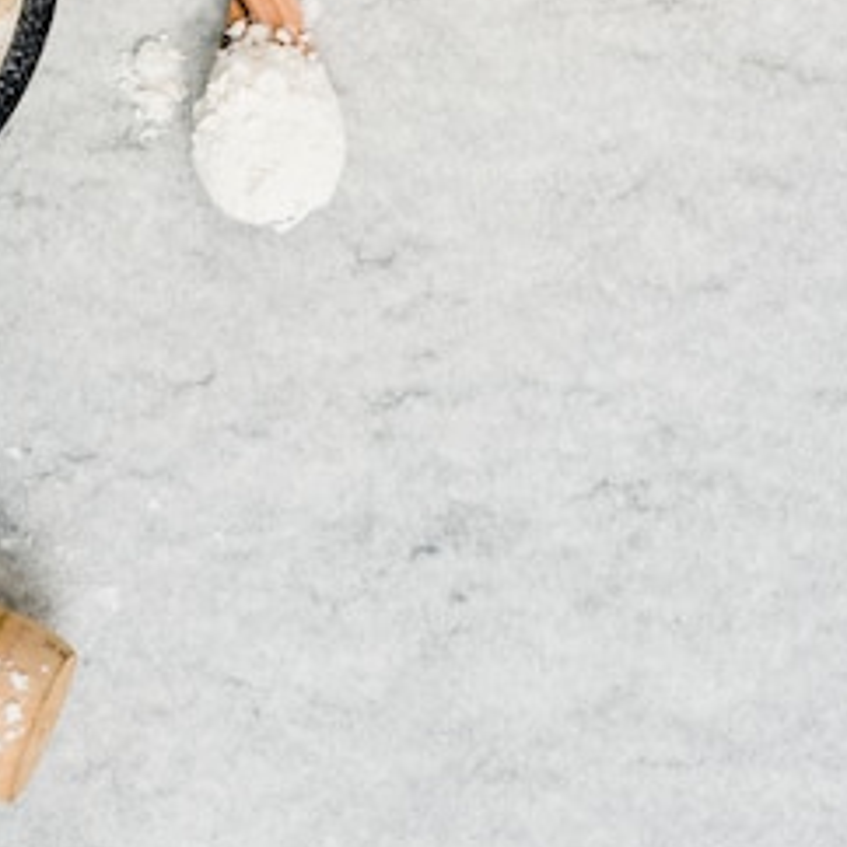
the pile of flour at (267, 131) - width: 1.2 inches
